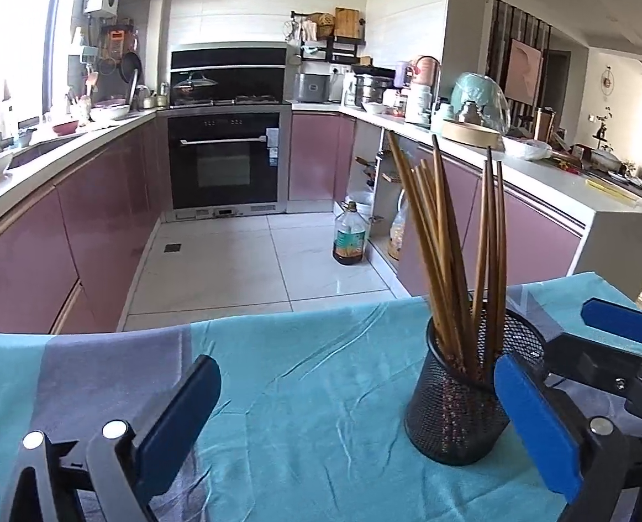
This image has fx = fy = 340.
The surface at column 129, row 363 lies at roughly 28.0 cm from the camera.
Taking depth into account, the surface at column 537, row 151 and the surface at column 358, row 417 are 104.4 cm apart.
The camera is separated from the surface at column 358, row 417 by 26.1 cm.
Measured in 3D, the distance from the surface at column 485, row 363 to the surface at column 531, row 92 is 390.8 cm.
